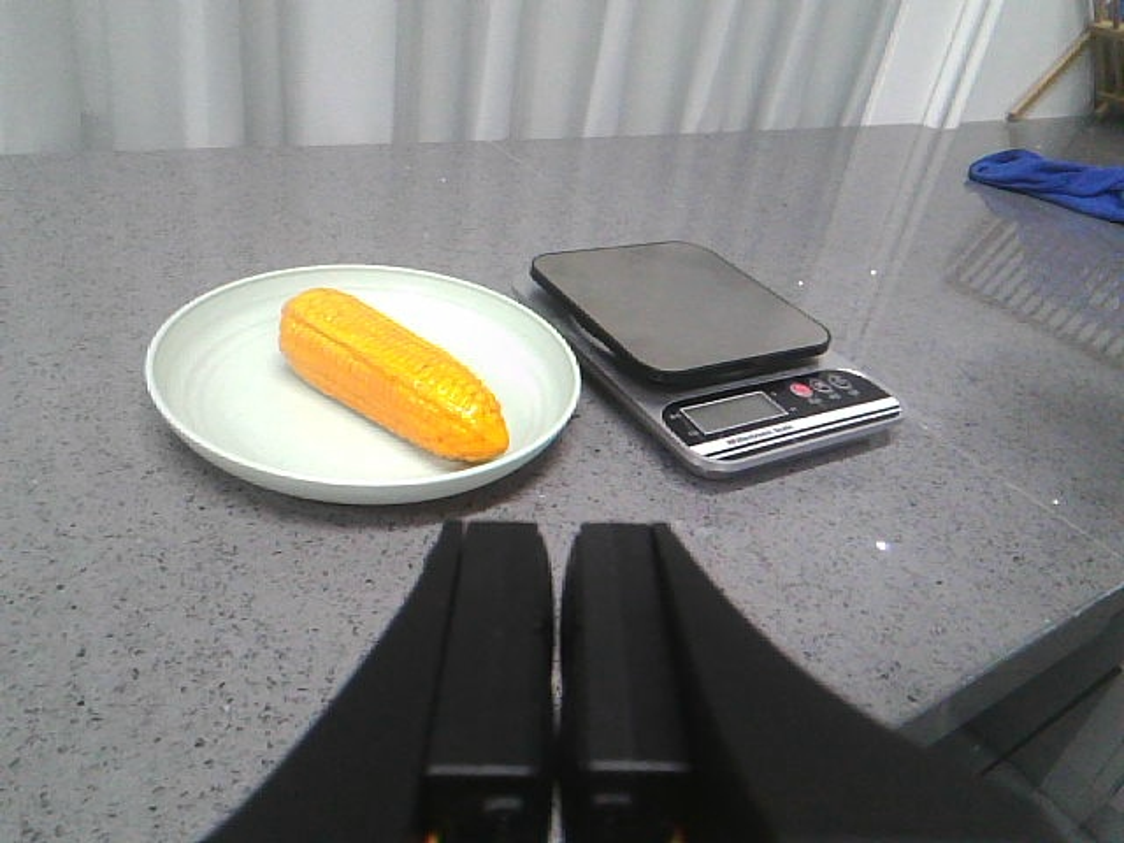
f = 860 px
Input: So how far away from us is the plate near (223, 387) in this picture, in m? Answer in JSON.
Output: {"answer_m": 0.405}
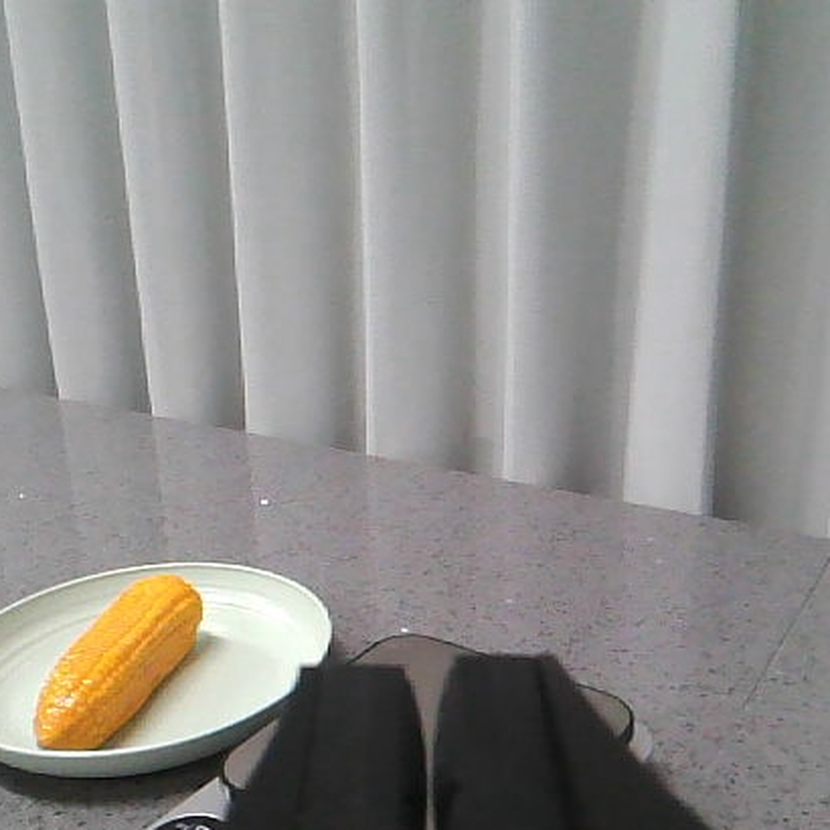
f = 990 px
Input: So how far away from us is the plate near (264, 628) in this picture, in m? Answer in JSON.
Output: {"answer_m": 0.572}
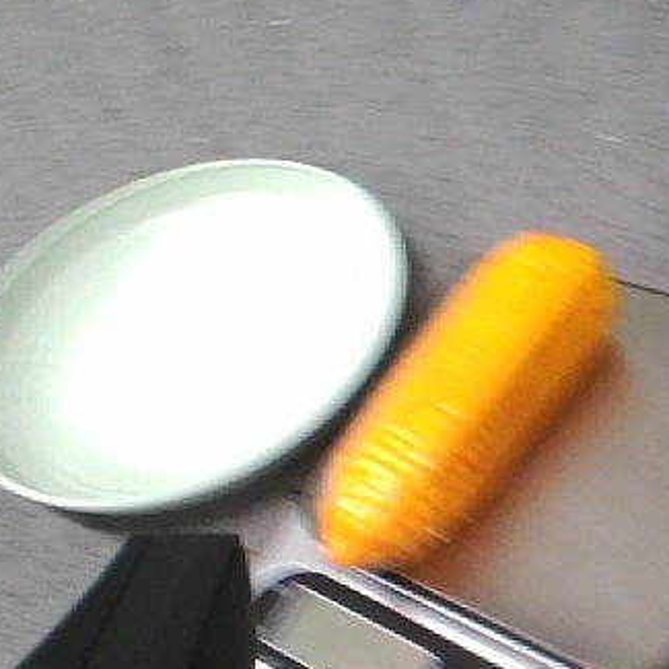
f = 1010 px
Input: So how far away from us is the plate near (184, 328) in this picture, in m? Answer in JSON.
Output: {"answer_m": 0.458}
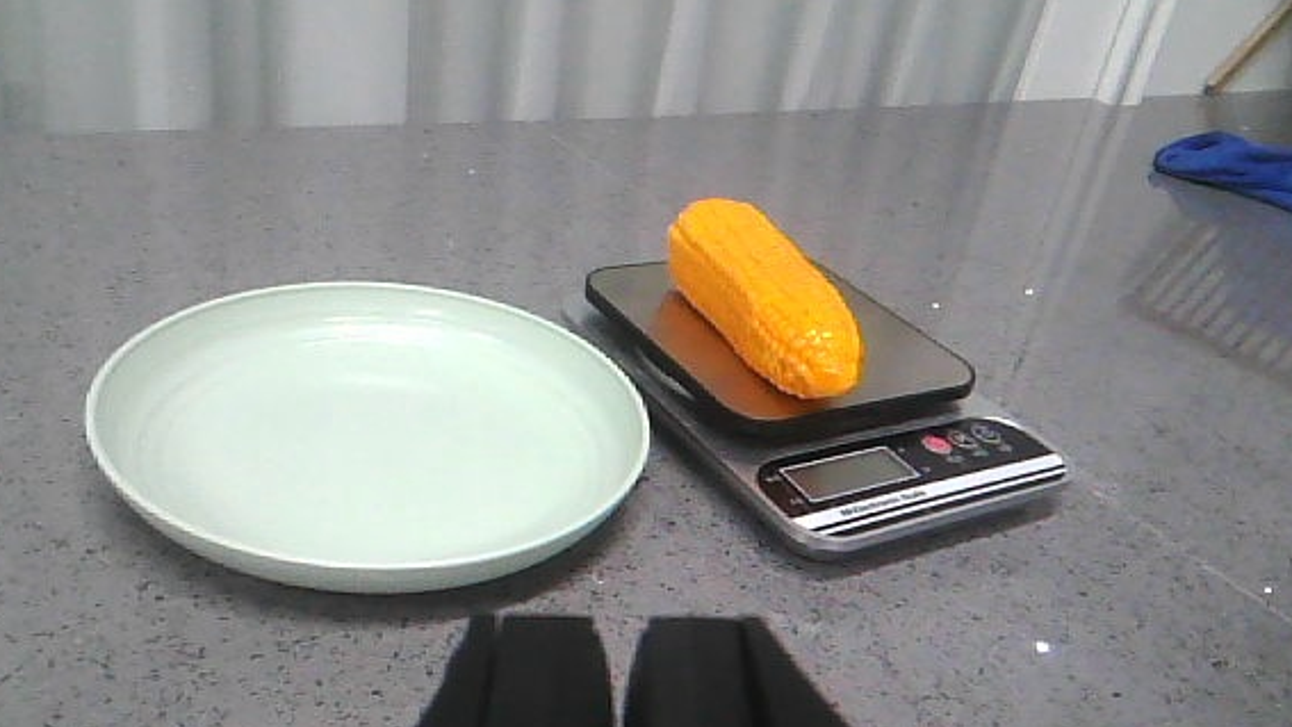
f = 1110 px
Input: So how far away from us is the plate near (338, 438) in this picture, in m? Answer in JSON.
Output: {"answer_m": 0.422}
